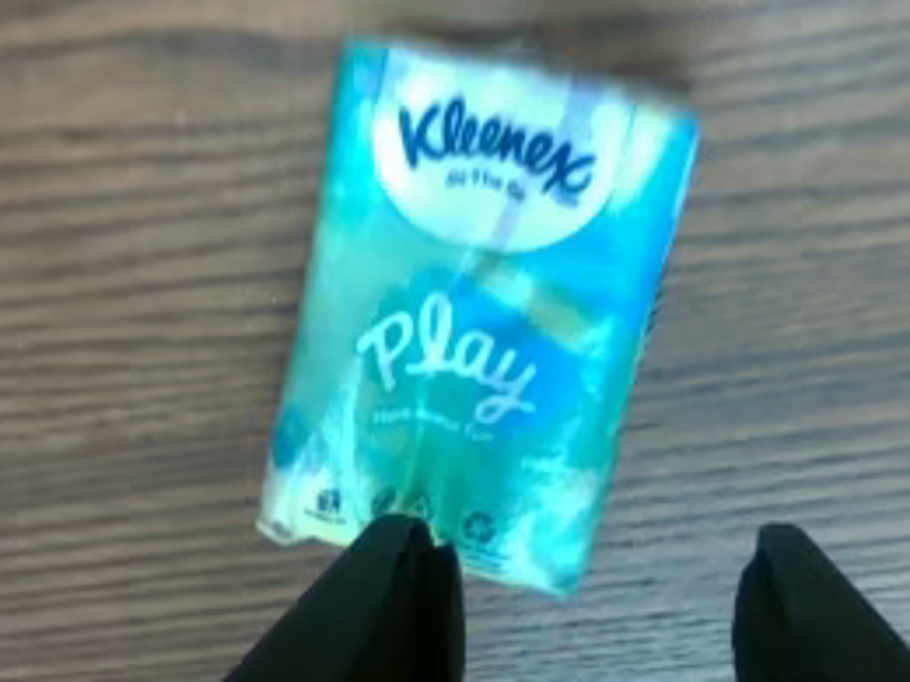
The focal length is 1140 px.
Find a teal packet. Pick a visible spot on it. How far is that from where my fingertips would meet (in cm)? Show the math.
Where the fingertips would meet: at (568, 579), depth: about 9.5 cm
Teal packet: at (502, 187), depth: about 15.8 cm
Ahead = object depth - fingertip depth = 15.8 - 9.5 = 6.3 cm
Right of the fingertips: about -1.0 cm
Down from the fingertips: about -3.2 cm
Straight-line distance = sqrt(ahead^2 + right^2 + down^2) = sqrt(6.3^2 + (-1.0)^2 + (-3.2)^2) = 7.1 cm
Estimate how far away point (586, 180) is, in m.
0.157
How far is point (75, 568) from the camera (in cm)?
19.6
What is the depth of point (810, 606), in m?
0.076
